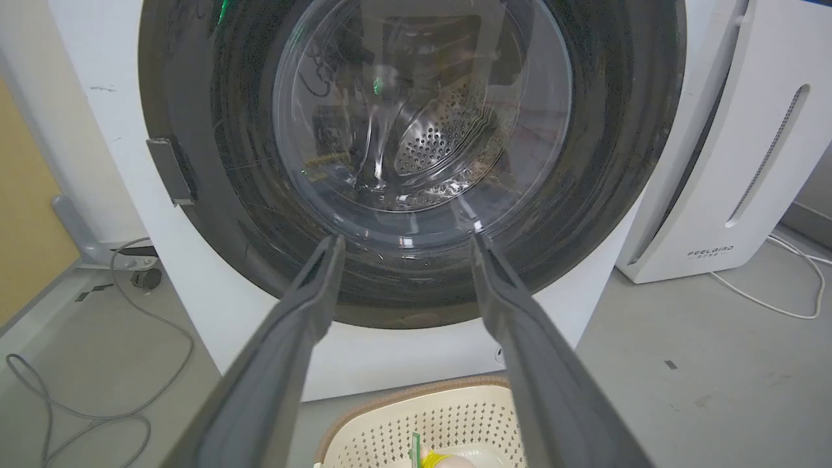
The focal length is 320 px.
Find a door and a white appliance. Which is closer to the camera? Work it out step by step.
Door: at (604, 163), depth ≈ 33.3 cm
White appliance: at (728, 163), depth ≈ 61.0 cm
Compare the depths: 33.3 < 61.0
Closer: door
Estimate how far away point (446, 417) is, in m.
0.462
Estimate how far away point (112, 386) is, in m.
0.592
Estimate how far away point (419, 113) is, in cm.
35.7
